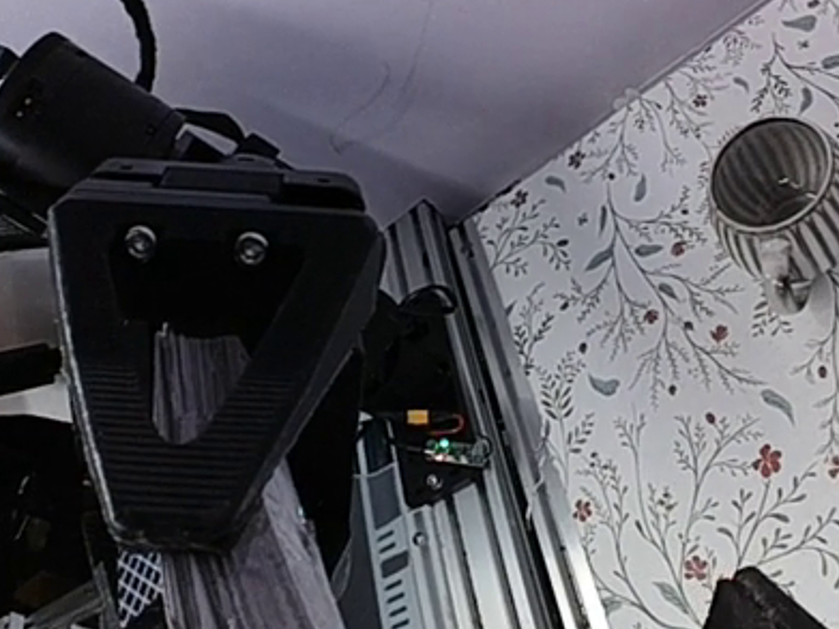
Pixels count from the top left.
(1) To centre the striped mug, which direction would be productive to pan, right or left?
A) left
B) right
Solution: B) right
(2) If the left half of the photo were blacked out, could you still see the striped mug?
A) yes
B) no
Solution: A) yes
